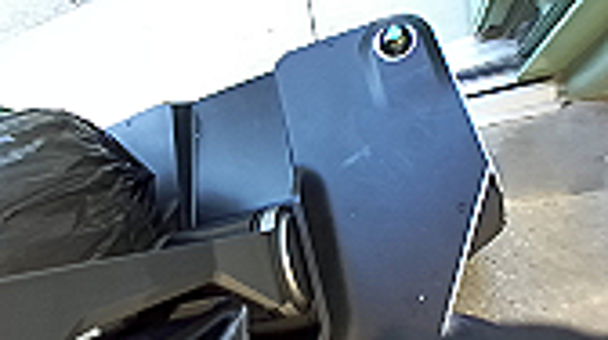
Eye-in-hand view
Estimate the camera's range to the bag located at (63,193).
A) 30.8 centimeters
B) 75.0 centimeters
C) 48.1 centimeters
A

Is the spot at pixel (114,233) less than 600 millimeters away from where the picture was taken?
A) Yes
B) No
A

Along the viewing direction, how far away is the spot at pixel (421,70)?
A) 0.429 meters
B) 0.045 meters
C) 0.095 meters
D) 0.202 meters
A

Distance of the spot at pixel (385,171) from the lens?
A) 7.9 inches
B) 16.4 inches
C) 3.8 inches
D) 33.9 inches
B

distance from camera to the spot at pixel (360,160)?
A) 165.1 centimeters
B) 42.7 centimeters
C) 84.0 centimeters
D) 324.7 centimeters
B

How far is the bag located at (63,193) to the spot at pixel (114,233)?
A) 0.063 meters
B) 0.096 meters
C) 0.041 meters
A

